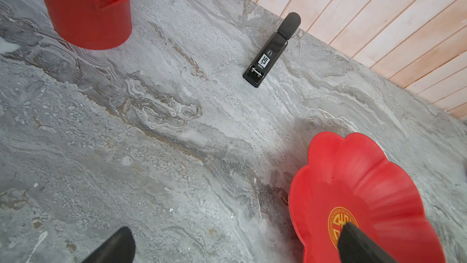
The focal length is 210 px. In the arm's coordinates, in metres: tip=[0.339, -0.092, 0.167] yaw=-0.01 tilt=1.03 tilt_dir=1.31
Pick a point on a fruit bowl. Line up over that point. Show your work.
Fruit bowl: at (350, 187)
Going straight down, the gripper lands at: (177, 241)
Error right in the image ≈ 0.266 m
Error up in the image ≈ 0.070 m
Image right, in the arm's axes = (cos(yaw), sin(yaw)) = (cos(-0.01), sin(-0.01)) = (1.000, -0.010)
Image up, in the arm's axes = (-sin(yaw), cos(yaw)) = (0.010, 1.000)
Move = error right × image right + error up × image up = 0.266 × (1.000, -0.010) + 0.070 × (0.010, 1.000) = (0.267, 0.067) m
New position = tip + move = (0.339, -0.092) + (0.267, 0.067) = (0.606, -0.025) m
Length of the move = √(0.267² + 0.067²) = 0.275 m
Lined up before moving (within 0.02 m)? 0.275 ≥ 0.02, so no
